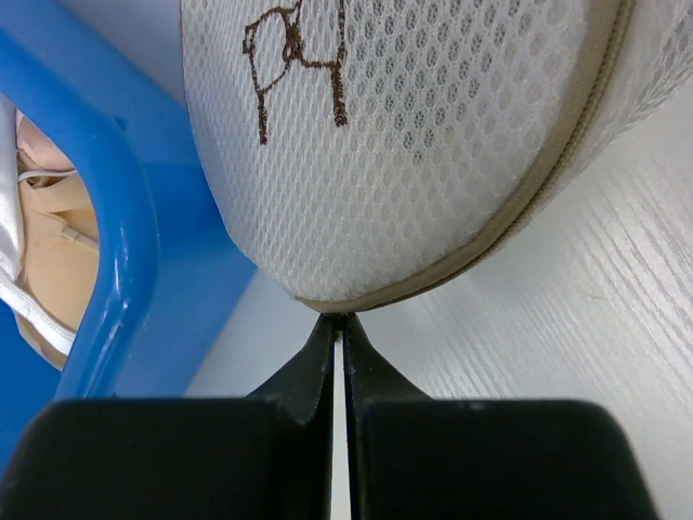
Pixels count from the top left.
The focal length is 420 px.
- In this picture, how far from the camera is the surface at (377, 360)?
- 10.1 centimetres
- Find a blue bin and give the pixel.
- (120, 249)
- What is the depth value of the surface at (602, 74)?
- 8.1 centimetres
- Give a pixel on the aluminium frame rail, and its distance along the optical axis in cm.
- This photo doesn't show any aluminium frame rail.
